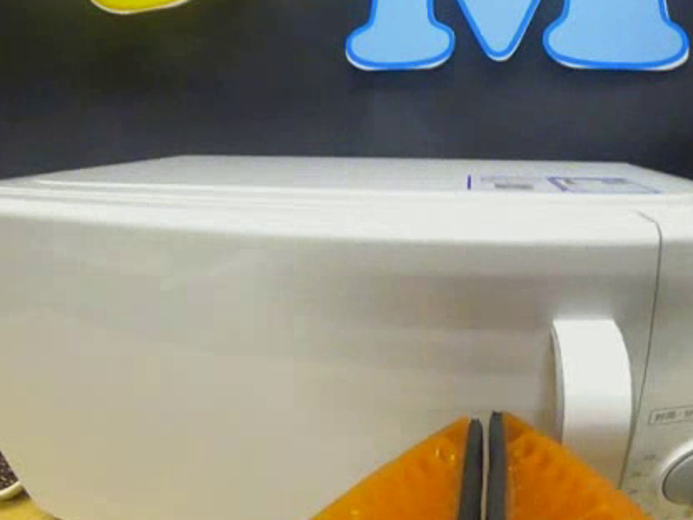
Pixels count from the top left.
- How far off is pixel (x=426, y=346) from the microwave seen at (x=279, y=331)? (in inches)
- about 1.7 in
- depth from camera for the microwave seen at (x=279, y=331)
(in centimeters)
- about 16.5 cm
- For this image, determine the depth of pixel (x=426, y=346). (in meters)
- about 0.156 m
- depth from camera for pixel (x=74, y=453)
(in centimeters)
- about 21.6 cm
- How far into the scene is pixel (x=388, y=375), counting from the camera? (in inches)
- about 6.4 in
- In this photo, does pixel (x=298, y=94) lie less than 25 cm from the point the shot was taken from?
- nope
